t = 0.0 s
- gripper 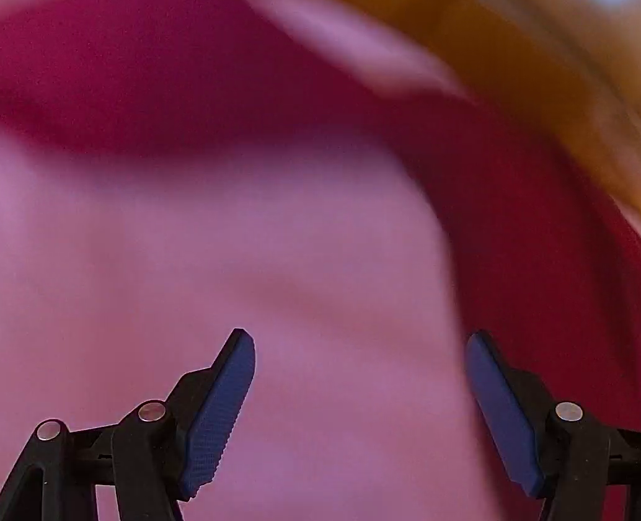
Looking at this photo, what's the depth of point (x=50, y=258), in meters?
~0.158 meters
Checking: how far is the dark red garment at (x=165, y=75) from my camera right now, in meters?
~0.234 meters
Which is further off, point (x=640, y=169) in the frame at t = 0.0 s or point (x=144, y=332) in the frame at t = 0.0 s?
point (x=640, y=169) in the frame at t = 0.0 s
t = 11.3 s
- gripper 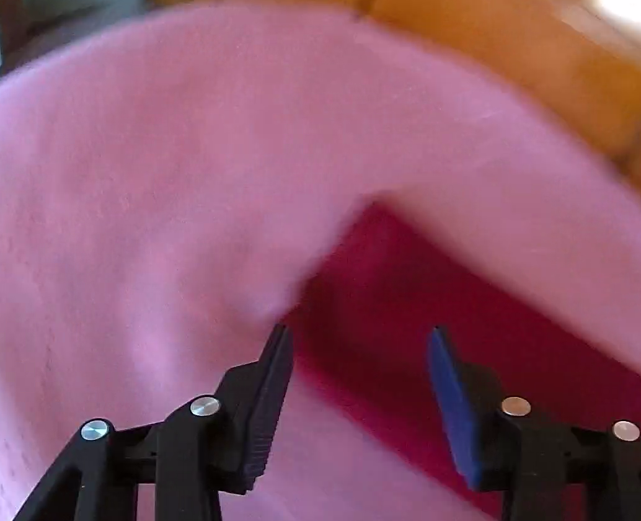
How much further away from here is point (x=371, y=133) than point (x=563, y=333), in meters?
~0.066 meters
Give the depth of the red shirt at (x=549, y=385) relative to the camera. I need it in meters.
~0.157 meters
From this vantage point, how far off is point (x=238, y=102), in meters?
~0.234 meters
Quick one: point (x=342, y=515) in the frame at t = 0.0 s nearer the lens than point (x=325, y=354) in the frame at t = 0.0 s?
yes
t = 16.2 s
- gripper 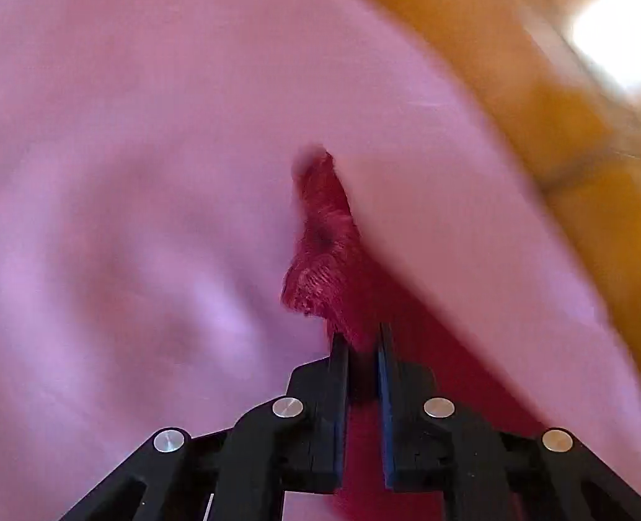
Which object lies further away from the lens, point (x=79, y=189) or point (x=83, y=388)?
point (x=79, y=189)
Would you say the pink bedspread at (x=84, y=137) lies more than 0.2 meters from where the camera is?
no
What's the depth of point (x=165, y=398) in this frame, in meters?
~0.121 meters
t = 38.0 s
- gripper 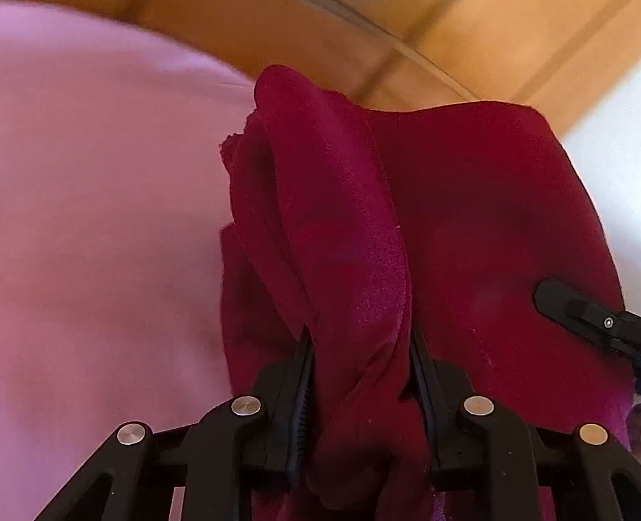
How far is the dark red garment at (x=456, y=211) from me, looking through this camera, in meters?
~0.156 meters
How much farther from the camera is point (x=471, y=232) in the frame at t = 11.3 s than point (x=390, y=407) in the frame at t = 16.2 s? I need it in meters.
0.127 meters
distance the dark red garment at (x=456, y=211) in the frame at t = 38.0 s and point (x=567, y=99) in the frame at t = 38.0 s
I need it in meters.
~0.867 meters
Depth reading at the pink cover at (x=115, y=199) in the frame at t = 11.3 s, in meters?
~0.170 meters
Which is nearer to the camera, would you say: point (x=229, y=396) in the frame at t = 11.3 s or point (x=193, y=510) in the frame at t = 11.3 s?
point (x=193, y=510) in the frame at t = 11.3 s
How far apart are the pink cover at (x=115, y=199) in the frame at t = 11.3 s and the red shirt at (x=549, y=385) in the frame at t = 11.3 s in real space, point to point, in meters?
~0.234 meters
